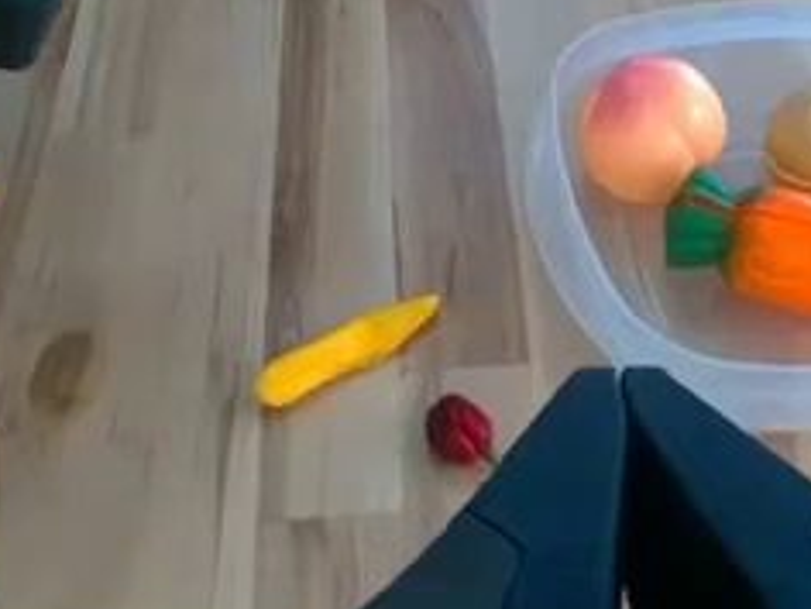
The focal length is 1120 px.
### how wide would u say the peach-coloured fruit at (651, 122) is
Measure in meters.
About 0.054 m.

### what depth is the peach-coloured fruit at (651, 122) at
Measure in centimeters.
About 39.7 cm.

